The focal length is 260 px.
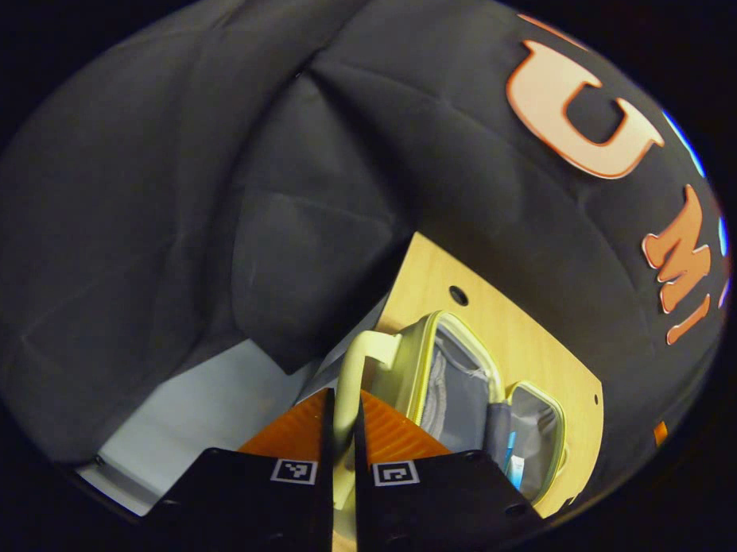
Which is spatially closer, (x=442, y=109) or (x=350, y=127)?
(x=442, y=109)

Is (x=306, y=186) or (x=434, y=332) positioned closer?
(x=434, y=332)

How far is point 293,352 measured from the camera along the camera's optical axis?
94.2 cm

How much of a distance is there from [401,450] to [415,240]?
23.16 inches

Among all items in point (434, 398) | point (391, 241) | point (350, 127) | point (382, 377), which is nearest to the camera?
point (382, 377)

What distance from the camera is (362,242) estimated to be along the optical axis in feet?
2.169

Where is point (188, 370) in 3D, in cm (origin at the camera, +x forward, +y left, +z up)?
(72.8, 68.2, -40.9)

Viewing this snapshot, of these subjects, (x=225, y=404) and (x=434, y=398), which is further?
(x=225, y=404)

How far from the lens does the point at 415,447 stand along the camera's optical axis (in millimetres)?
79

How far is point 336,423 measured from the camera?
10.1 cm

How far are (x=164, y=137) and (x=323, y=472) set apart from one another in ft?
1.341

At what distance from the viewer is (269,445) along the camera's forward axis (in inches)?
2.87

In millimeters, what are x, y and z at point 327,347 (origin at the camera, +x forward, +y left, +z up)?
(962, 158, -322)

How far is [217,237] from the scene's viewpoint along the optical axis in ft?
1.692

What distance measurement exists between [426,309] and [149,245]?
20.14 inches

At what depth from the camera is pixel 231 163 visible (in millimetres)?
375

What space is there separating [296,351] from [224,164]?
2.683 ft

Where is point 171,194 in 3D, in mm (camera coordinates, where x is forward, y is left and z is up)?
(289, 301, 150)

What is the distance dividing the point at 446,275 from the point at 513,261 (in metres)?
0.177

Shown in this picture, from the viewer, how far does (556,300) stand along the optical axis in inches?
21.96

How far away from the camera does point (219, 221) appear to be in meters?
0.477

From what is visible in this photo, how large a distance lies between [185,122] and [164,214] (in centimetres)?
17.3

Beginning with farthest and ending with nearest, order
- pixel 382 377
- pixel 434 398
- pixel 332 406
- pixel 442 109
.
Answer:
pixel 442 109
pixel 434 398
pixel 382 377
pixel 332 406
